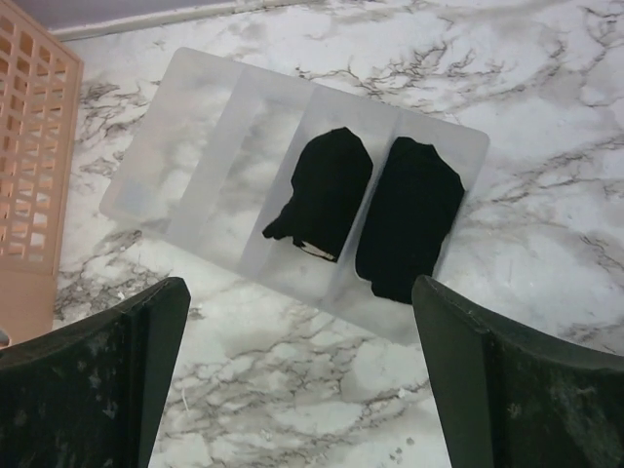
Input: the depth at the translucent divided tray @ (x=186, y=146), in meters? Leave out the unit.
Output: 0.394
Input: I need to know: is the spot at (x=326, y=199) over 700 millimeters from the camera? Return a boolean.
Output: False
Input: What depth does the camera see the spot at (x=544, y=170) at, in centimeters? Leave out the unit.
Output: 33.0
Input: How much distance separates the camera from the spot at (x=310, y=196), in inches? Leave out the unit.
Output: 12.0
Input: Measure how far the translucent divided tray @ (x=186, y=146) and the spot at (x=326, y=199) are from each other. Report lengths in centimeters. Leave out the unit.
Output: 18.1
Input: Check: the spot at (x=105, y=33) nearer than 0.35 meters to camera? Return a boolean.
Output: False
